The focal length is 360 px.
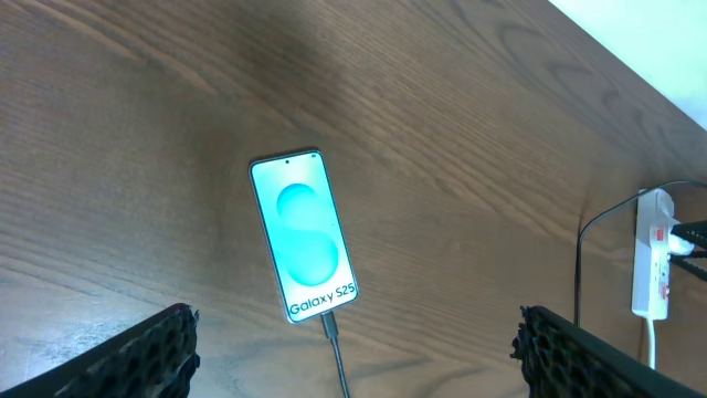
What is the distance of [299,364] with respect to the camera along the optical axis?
31.9 cm

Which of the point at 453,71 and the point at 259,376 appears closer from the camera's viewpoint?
the point at 259,376

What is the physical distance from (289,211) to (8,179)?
196 millimetres

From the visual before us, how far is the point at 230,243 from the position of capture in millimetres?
303

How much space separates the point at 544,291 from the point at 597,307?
0.12m

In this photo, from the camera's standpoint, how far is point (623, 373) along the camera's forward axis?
62 millimetres

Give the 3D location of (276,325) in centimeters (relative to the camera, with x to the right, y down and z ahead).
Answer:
(-7.0, 11.0, 31.4)

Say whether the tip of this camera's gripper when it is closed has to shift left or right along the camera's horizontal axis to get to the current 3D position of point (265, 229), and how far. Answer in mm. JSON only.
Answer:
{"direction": "left", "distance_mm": 78}

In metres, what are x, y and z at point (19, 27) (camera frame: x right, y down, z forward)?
(-0.240, -0.123, 0.254)

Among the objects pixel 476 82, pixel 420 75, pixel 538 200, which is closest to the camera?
pixel 420 75

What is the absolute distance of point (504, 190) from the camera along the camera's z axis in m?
0.46

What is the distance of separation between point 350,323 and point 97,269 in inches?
8.40

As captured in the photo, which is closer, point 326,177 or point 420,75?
point 326,177

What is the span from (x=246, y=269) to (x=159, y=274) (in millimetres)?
66

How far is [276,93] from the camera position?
1.096 ft

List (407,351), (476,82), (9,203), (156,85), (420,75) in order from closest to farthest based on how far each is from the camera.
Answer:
(9,203) → (156,85) → (407,351) → (420,75) → (476,82)

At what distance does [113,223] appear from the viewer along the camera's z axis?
0.27 metres

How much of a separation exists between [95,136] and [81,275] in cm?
10.3

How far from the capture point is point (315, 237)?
32.7cm

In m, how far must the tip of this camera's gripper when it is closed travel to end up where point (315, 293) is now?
0.23

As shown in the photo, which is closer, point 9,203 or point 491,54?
point 9,203

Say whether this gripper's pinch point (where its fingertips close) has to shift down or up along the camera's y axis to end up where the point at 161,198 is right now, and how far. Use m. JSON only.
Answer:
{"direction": "up", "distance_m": 0.035}

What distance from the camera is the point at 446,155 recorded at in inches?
16.49

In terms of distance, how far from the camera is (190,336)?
3.89 inches

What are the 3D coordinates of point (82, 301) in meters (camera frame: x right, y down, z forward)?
(-0.197, 0.073, 0.255)

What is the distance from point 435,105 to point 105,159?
329mm

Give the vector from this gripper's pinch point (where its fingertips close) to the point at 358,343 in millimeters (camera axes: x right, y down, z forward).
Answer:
(3, 105, 251)
